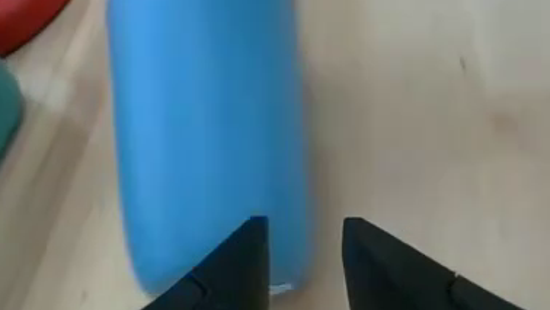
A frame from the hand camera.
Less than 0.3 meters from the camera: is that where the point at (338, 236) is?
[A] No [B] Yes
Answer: [B]
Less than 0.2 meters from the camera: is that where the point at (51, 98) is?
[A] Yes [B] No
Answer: [B]
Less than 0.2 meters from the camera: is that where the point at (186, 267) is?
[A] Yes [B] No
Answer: [A]
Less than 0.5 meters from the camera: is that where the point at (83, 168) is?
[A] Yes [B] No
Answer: [A]
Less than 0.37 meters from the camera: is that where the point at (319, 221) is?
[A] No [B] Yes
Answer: [B]
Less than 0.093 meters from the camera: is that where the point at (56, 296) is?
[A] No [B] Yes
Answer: [A]
